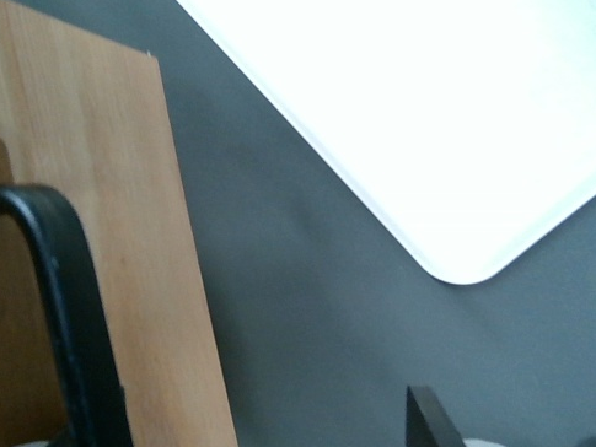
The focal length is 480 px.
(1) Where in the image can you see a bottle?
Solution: The camera can't see the bottle from here.
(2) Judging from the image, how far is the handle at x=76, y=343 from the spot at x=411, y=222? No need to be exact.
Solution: Around 0.27 metres
